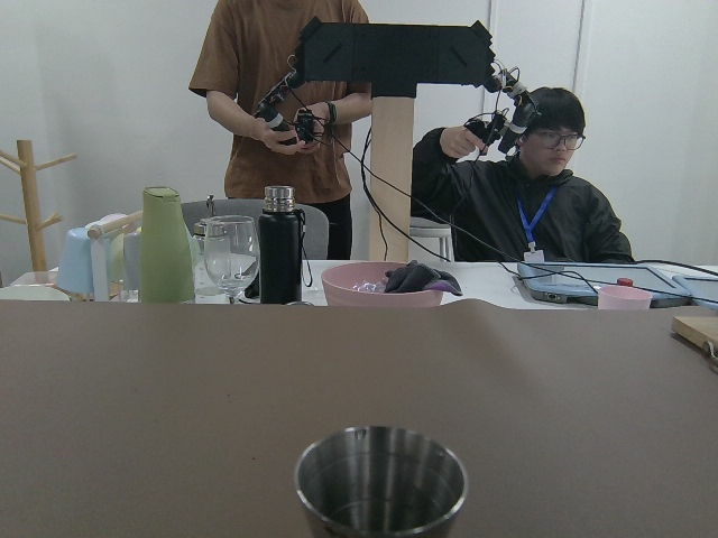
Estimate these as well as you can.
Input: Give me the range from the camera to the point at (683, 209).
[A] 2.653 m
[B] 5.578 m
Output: [A] 2.653 m
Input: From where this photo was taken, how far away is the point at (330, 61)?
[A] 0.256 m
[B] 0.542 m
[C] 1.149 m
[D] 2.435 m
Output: [C] 1.149 m
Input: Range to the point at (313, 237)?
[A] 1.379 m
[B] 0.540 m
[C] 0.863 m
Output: [A] 1.379 m
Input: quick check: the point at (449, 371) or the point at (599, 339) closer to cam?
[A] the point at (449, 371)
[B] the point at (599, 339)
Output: [A] the point at (449, 371)
